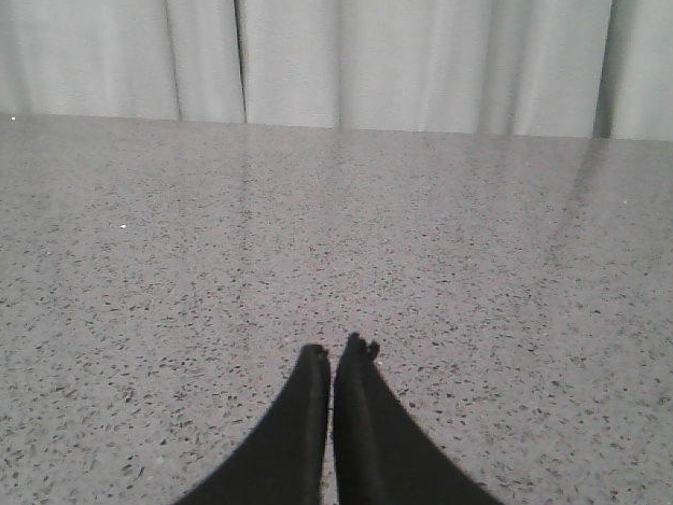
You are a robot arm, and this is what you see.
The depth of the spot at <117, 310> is 26.7 centimeters.
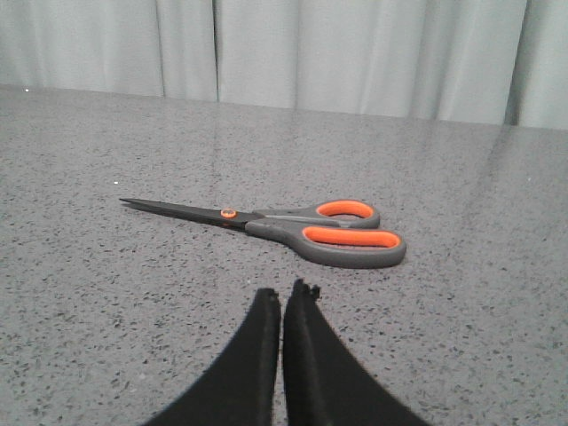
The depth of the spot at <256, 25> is 54.0 centimeters.
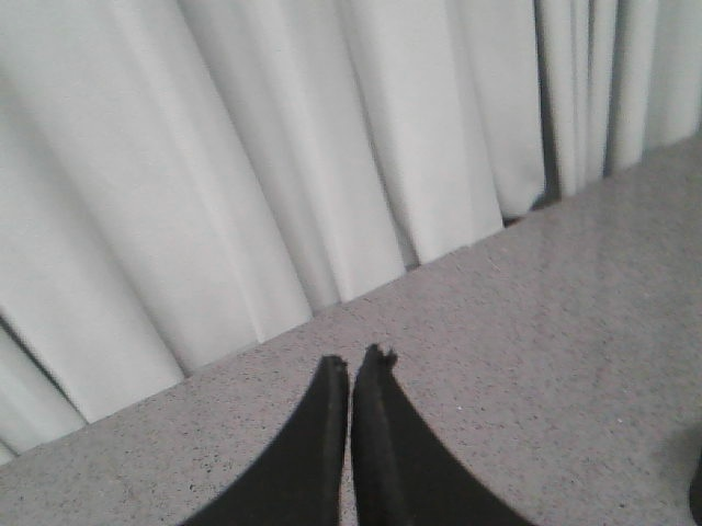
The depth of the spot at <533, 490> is 43.1 centimeters.
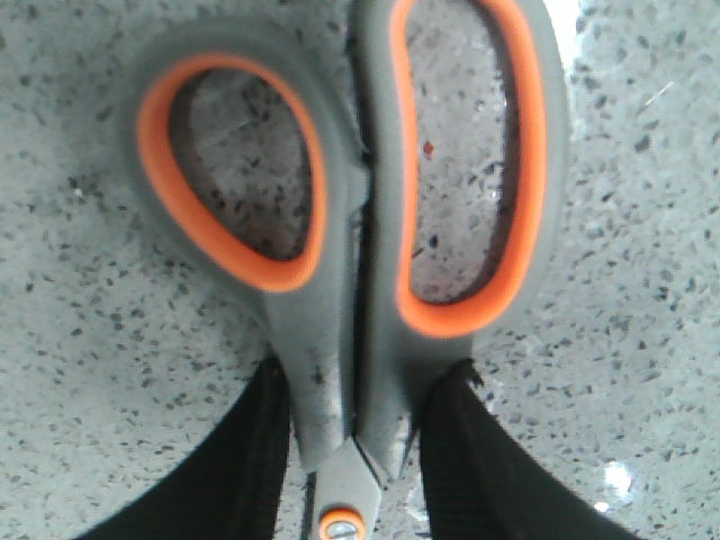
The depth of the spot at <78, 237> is 11.2 centimeters.
